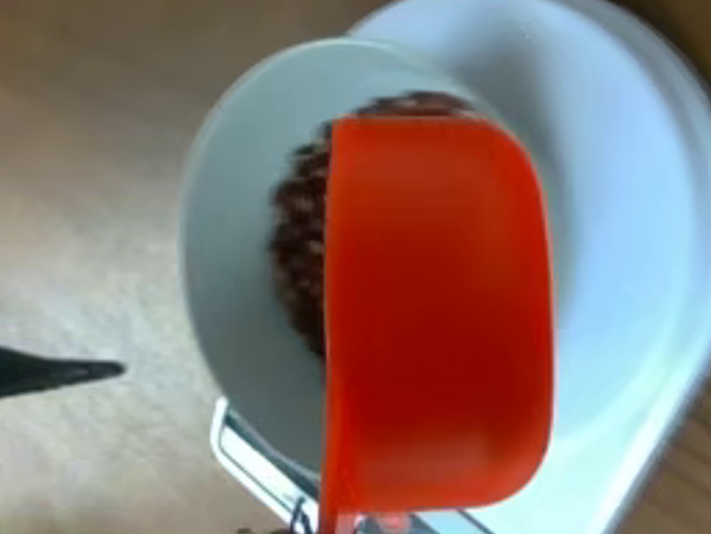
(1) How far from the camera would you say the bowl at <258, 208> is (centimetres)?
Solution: 27.9 cm.
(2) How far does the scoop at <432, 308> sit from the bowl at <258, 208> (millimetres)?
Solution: 189 mm.
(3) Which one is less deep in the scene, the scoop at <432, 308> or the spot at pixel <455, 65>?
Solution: The scoop at <432, 308>.
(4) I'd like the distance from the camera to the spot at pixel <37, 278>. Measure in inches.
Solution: 18.1 in.
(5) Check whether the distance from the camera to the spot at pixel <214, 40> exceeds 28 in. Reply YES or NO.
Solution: NO.
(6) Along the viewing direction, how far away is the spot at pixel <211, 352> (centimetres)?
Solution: 27.2 cm.
